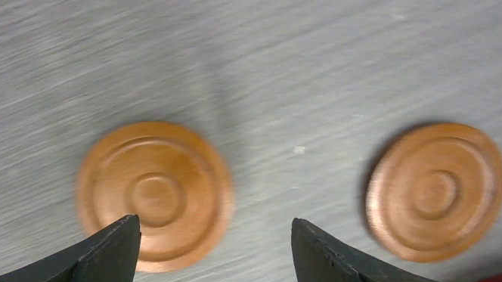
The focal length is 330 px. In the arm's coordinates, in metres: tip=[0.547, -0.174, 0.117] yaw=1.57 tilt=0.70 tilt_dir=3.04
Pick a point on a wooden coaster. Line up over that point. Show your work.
Wooden coaster: at (154, 173)
Spot straight below the gripper: (206, 188)
Error right in the image ≈ -0.036 m
Error up in the image ≈ 0.011 m
Image right, in the arm's axes = (cos(yaw), sin(yaw)) = (cos(1.57), sin(1.57)) = (0.001, 1.000)
Image up, in the arm's axes = (-sin(yaw), cos(yaw)) = (-1.000, 0.001)
Move = error right × image right + error up × image up = -0.036 × (0.001, 1.000) + 0.011 × (-1.000, 0.001) = (-0.011, -0.036) m
Target = tip + move = (0.547, -0.174) + (-0.011, -0.036) = (0.536, -0.210) m
Length of the move = √((-0.011)² + (-0.036)²) = 0.038 m
Lined up before moving (within 0.02 m)? 0.038 ≥ 0.02, so no
